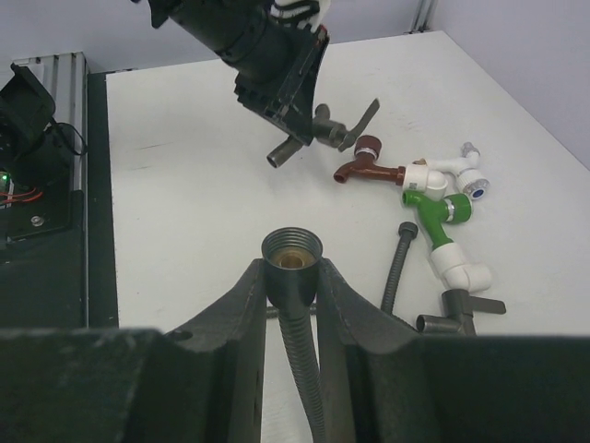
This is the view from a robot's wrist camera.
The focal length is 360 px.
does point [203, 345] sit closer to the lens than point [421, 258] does Yep
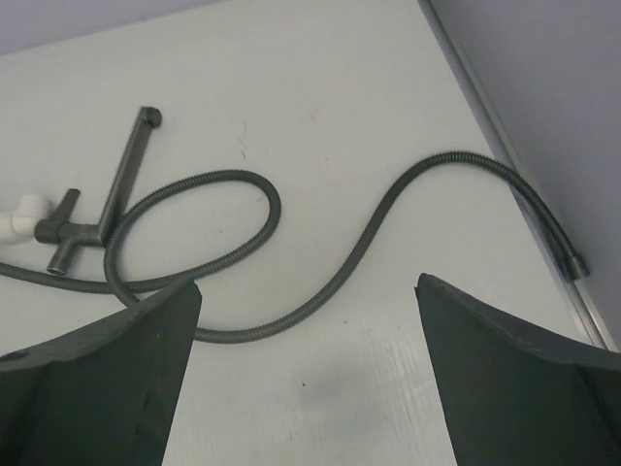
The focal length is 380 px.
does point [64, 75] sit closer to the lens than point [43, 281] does Nope
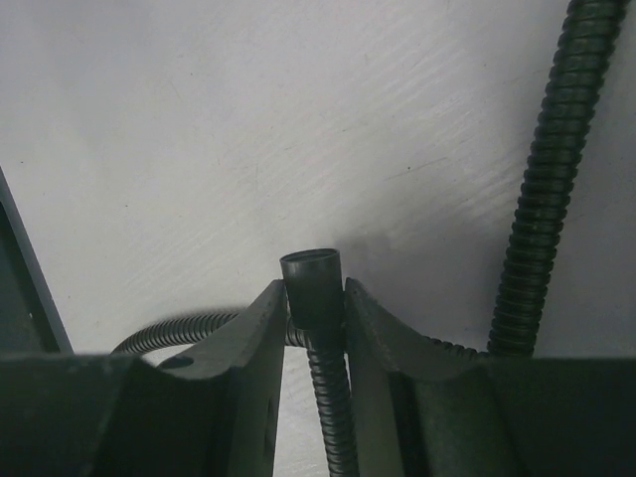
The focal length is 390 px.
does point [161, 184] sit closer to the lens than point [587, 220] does Nope
